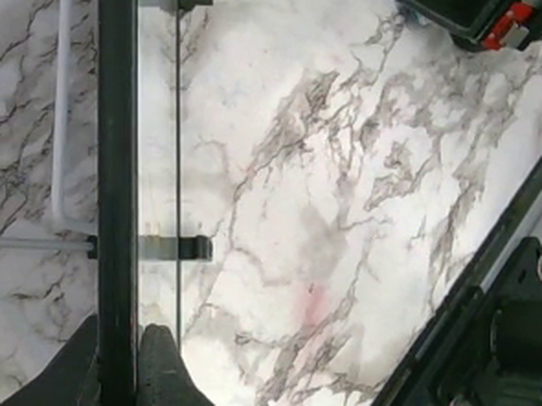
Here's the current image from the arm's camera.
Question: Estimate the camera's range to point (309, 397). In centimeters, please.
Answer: Maybe 49.3 centimeters.

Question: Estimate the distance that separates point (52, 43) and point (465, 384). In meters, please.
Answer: It's about 0.426 meters.

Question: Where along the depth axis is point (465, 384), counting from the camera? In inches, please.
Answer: Maybe 23.8 inches.

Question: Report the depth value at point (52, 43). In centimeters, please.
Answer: It's roughly 37.3 centimeters from the lens.

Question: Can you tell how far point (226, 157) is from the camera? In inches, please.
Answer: Roughly 17.9 inches.

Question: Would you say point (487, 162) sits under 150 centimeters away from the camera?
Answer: Yes.

